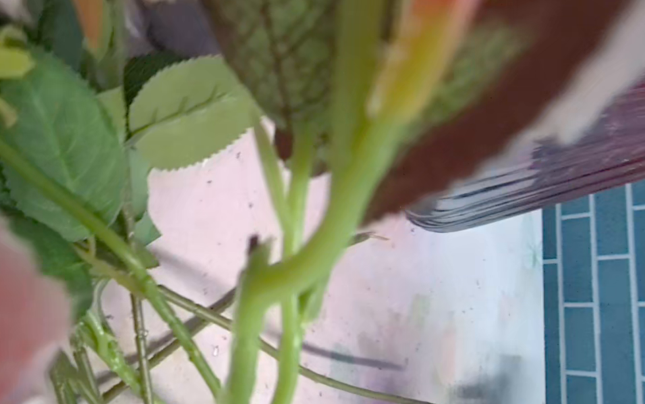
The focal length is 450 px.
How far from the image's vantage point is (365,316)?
13.35 inches

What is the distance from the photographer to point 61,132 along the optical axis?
0.12 meters

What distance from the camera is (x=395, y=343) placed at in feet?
1.21

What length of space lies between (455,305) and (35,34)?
1.404ft

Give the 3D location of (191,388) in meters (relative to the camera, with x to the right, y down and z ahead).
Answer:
(-0.064, 0.085, 0.204)

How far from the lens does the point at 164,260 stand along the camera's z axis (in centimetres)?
20.3

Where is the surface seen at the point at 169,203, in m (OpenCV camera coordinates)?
(-0.075, 0.001, 0.210)

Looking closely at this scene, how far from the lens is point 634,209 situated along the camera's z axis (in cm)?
75.6

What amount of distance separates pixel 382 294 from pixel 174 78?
256mm

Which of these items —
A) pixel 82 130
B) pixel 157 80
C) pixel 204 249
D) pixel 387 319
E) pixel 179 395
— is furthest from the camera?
pixel 387 319

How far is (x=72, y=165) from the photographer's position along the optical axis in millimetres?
120

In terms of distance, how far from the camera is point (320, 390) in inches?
11.22

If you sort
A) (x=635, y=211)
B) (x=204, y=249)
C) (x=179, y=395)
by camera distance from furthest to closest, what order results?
(x=635, y=211) → (x=204, y=249) → (x=179, y=395)

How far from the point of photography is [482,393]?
500 mm

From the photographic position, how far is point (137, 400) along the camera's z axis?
180 millimetres

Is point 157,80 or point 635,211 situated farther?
point 635,211

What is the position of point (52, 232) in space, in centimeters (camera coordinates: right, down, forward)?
(-7.7, 0.8, 11.6)

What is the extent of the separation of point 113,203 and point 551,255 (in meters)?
0.78

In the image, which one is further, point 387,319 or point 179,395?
point 387,319

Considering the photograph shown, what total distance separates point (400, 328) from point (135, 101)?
29.2 cm

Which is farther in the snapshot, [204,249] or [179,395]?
[204,249]

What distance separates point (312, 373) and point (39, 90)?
221 mm

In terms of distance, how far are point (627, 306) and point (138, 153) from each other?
75.9 cm
